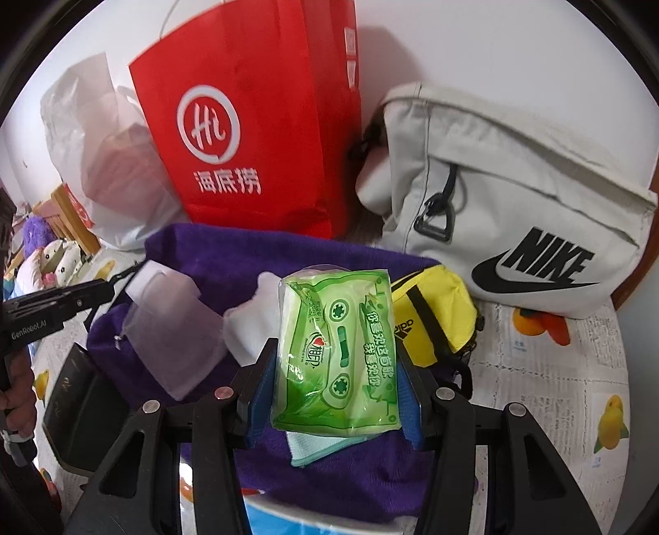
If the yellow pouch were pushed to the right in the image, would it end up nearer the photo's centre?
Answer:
no
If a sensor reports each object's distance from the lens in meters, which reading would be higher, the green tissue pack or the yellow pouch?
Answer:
the yellow pouch
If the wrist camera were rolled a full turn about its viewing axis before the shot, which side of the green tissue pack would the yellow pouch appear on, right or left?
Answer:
right
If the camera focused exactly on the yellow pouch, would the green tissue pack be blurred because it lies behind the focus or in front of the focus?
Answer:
in front of the focus
